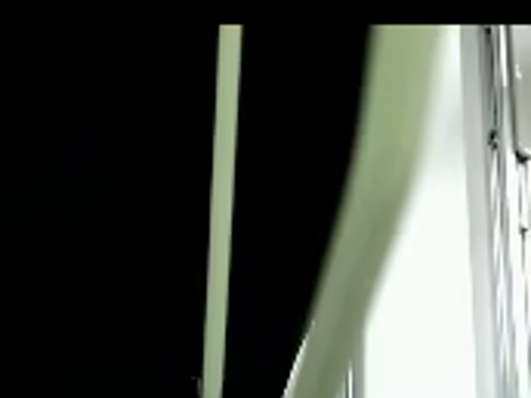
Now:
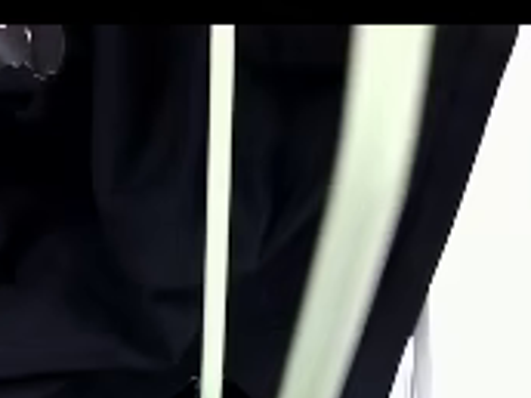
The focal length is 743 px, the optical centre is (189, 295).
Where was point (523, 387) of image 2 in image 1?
[447, 301]
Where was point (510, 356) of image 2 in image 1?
[436, 272]
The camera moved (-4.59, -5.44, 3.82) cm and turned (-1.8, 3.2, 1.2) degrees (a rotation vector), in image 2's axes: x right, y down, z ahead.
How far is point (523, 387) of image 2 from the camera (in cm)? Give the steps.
In image 1: (447, 301)
Lens distortion: small
Without the rotation = (447, 301) rotated by (1.8, -3.2, -1.2) degrees = (401, 273)
Shift in x = 401 - 523 = -122 px
Pixels from centre = 401 - 189 = 212 px
Depth = (focal length × move right - pixels from centre × move ahead) / shift = (743 × (-4.59) - 212 × 3.82) / (-122) = (-3410.37 - 809.84) / (-122) = -4220.21 / (-122) = 34.6 cm
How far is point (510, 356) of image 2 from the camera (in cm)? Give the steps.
In image 1: (436, 272)
Lens distortion: small
Without the rotation = (436, 272) rotated by (1.8, -3.2, -1.2) degrees = (390, 245)
Shift in x = 390 - 510 = -120 px
Pixels from centre = 390 - 189 = 201 px
Depth = (focal length × move right - pixels from centre × move ahead) / shift = (743 × (-4.59) - 201 × 3.82) / (-120) = (-3410.37 - 767.82) / (-120) = -4178.19 / (-120) = 34.8 cm
